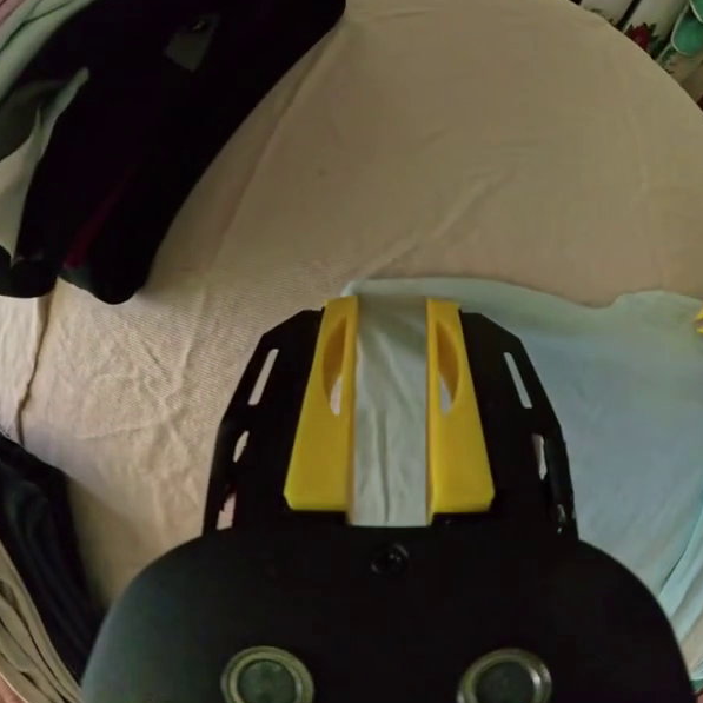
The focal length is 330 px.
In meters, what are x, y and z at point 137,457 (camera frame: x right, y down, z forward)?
(-0.154, 0.079, 0.207)

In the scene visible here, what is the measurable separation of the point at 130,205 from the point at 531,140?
28.3cm

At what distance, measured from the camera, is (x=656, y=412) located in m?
0.169

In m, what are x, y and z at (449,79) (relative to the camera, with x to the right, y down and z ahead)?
(0.073, -0.213, 0.196)

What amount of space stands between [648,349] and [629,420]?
0.167 ft

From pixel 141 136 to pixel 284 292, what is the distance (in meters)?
0.135

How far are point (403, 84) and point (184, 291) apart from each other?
22.4cm

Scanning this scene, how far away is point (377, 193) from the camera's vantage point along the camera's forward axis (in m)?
0.197

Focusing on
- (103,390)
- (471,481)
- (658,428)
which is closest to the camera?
(471,481)

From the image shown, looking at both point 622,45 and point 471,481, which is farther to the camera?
point 622,45

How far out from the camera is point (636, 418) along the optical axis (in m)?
0.171

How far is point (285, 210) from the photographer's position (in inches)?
7.98

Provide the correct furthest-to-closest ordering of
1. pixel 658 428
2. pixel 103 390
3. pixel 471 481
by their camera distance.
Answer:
pixel 103 390 > pixel 658 428 > pixel 471 481

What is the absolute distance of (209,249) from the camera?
0.207m

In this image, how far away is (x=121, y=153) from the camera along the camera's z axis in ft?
0.483

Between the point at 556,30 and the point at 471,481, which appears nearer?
the point at 471,481

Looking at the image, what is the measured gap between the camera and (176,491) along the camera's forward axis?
203mm

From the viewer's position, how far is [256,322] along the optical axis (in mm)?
201

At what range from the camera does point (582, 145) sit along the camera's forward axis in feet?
0.602

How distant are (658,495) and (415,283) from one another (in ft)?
0.799

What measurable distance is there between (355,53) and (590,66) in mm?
232

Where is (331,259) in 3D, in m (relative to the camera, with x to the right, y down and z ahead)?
(-0.013, -0.056, 0.198)
